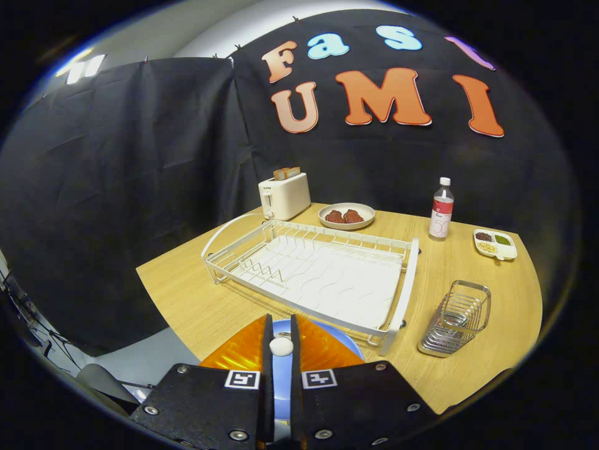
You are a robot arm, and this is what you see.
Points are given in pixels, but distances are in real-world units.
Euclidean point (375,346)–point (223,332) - 25 cm
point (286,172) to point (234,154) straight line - 47 cm
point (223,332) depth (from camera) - 28 cm
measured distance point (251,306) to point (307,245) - 24 cm
